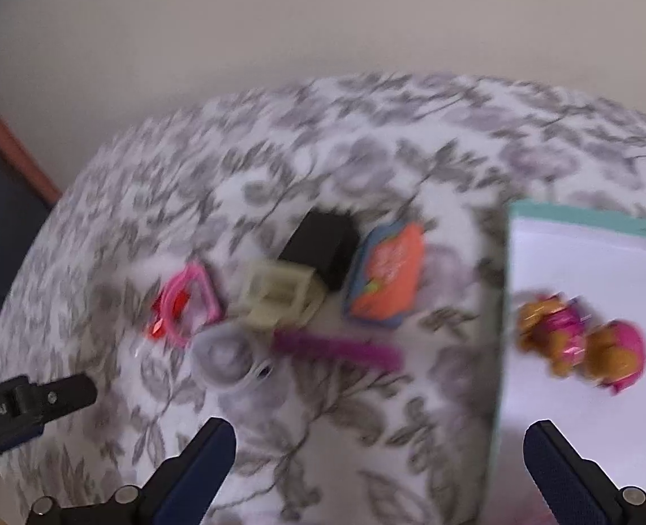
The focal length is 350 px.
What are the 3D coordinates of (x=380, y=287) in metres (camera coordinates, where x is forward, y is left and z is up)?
(0.209, -0.035, -0.015)

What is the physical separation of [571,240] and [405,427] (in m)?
0.171

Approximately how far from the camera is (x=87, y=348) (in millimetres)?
311

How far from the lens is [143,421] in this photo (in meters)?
0.237

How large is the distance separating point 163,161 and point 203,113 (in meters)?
0.110

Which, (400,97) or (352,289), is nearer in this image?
(352,289)

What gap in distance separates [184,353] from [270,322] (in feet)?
0.308

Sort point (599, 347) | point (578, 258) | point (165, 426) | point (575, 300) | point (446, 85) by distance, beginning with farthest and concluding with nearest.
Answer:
point (446, 85) > point (165, 426) > point (578, 258) > point (575, 300) > point (599, 347)

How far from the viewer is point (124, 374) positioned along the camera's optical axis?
0.271 meters

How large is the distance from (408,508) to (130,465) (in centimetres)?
22.1

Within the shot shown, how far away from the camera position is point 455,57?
13.92 inches

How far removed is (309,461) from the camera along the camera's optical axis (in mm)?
182

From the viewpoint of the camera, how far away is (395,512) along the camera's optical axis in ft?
0.493

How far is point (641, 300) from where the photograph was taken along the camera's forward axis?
0.158m

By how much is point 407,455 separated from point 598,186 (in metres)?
0.256

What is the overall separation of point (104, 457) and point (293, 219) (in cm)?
27.2

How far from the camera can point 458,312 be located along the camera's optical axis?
0.667 feet

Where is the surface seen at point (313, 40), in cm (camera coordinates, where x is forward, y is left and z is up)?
(41.5, 2.5, 31.1)

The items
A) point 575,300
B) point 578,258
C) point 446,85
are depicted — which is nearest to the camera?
point 575,300

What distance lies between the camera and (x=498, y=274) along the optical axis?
0.683 ft

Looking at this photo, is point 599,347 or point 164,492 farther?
point 599,347

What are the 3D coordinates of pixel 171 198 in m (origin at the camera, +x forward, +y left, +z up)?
(0.394, 0.186, 0.083)
